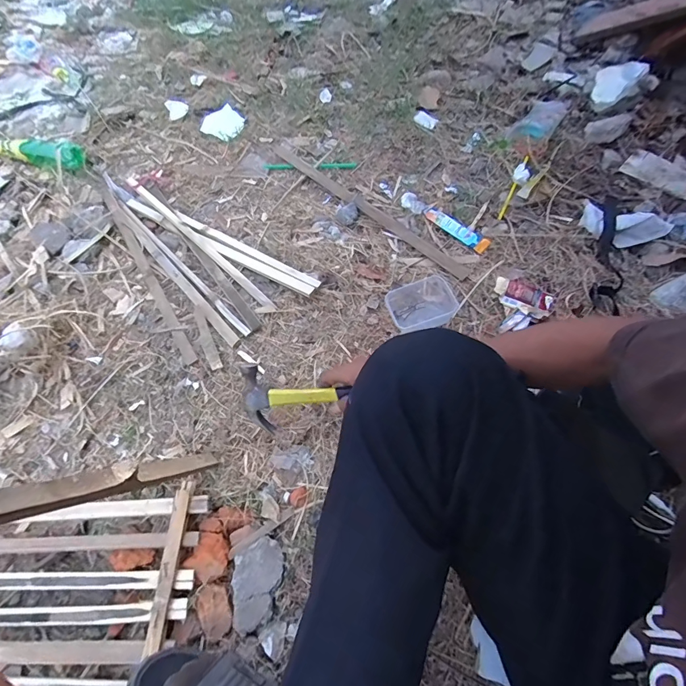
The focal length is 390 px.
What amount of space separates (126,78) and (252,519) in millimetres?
1191

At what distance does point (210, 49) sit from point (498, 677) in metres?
1.53

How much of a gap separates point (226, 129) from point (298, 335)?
23.80 inches

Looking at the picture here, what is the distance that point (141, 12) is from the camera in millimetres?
1223

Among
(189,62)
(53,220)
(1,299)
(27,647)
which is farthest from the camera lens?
(189,62)

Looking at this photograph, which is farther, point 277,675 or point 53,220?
point 53,220

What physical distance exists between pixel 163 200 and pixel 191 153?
162 mm

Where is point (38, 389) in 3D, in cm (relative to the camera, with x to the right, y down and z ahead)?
(-48.9, 7.5, 63.4)

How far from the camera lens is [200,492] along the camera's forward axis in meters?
0.55

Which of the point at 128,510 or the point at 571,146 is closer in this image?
the point at 128,510

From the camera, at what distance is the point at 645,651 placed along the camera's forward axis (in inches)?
9.78

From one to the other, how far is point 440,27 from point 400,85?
39.1 cm

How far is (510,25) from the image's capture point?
3.779 ft

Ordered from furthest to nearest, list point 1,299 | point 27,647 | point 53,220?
point 53,220 → point 1,299 → point 27,647

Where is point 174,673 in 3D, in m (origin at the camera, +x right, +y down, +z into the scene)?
(-0.177, 0.347, 0.414)

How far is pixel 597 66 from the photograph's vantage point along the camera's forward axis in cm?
100.0

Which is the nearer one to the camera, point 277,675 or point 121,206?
point 277,675

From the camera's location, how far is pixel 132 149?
3.058ft

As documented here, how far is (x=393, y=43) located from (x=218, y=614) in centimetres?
140.7

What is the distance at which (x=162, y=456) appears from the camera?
0.58 meters

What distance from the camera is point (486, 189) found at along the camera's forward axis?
0.83m

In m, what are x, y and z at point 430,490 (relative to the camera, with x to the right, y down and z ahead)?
(0.070, 0.118, 0.315)

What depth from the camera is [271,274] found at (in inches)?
28.23
